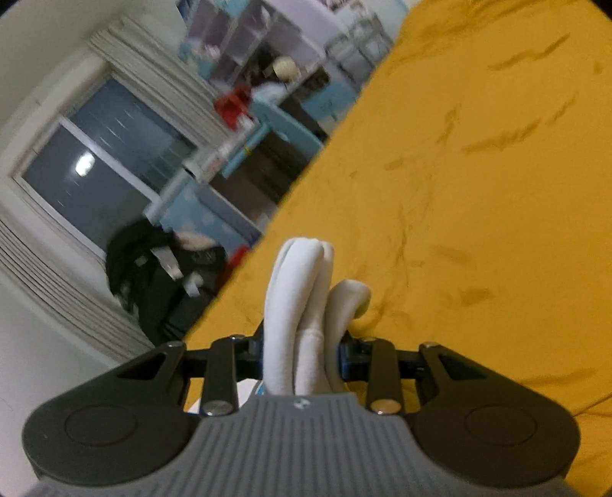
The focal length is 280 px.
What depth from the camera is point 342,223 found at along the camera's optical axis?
48.2cm

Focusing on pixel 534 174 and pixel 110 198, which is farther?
pixel 110 198

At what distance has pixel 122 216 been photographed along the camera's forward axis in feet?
7.639

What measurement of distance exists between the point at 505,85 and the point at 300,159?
2.316 metres

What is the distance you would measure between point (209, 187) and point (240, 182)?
46.4cm

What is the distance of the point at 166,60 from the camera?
216.2 centimetres

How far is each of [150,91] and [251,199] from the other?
157.5 cm

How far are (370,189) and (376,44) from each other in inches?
54.08

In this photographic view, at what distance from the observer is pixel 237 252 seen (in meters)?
2.471

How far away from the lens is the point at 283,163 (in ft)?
8.698

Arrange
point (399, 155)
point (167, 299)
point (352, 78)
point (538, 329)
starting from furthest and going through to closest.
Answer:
point (167, 299) → point (352, 78) → point (399, 155) → point (538, 329)

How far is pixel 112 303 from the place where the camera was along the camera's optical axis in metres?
2.114

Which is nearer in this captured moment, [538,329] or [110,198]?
[538,329]

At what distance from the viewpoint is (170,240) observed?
197.2 centimetres

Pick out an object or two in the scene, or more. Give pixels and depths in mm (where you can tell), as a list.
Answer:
- garment [298, 291]
- bedspread [478, 191]: 299 mm
- window [96, 161]

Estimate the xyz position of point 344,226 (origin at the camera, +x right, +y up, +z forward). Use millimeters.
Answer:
(63, 55, 471)

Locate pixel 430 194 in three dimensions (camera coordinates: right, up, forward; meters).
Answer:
(0.173, 0.090, 0.366)

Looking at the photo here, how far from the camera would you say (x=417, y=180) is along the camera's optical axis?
1.334 ft
